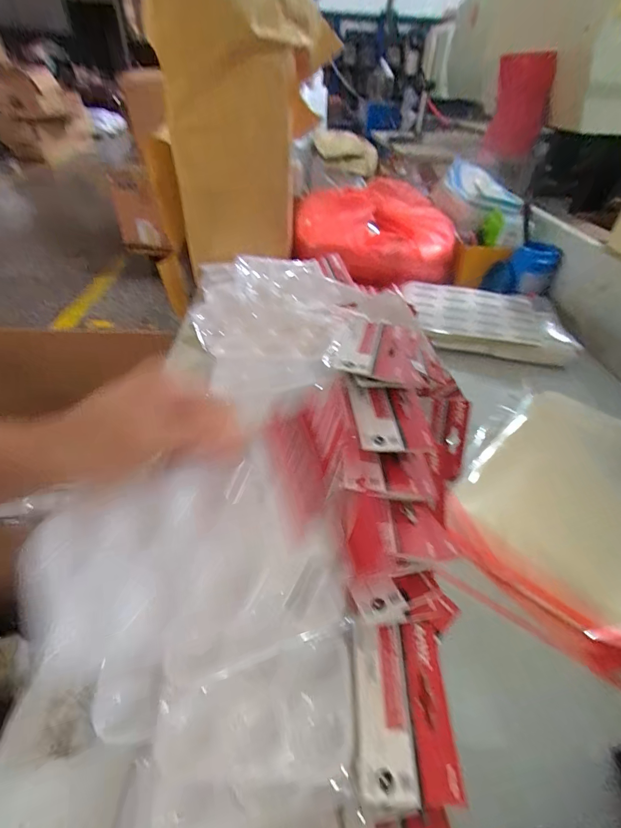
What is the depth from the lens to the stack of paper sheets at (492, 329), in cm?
71.2
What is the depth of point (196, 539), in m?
0.197
